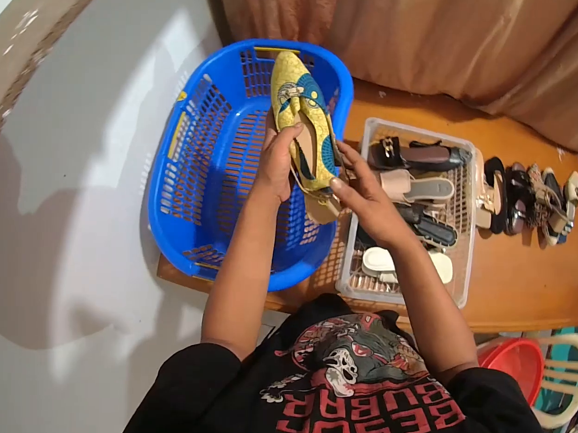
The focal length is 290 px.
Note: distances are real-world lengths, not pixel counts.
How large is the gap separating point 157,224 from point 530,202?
3.528 feet

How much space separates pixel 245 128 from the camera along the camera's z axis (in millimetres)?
825

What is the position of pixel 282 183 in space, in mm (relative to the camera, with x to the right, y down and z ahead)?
(-10, -48, 409)

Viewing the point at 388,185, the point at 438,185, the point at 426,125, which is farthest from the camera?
the point at 426,125

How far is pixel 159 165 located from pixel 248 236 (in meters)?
0.326

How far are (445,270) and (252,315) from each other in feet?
1.601

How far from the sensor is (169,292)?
36.08 inches

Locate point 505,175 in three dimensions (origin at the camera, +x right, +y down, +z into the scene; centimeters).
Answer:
(69.3, -12.1, 71.6)

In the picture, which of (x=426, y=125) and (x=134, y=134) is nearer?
(x=134, y=134)

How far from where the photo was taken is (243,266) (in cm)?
40.0

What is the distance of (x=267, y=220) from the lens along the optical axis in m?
0.409

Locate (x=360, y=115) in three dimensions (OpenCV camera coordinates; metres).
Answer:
(0.230, -0.328, 0.864)

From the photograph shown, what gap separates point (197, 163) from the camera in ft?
2.408

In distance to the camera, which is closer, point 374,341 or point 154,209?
point 374,341

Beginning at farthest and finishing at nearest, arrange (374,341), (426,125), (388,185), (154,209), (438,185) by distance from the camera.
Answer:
1. (426,125)
2. (388,185)
3. (438,185)
4. (154,209)
5. (374,341)

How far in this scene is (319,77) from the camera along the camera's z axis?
26.11 inches

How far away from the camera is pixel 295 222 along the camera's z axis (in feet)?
2.502

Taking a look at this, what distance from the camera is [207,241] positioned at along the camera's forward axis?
73.6cm

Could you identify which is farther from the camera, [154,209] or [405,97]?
[405,97]

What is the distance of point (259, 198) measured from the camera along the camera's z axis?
400 mm

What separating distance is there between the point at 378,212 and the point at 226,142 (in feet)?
1.902

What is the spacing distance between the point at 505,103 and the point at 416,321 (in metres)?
0.794

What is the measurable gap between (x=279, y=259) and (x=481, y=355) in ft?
2.752
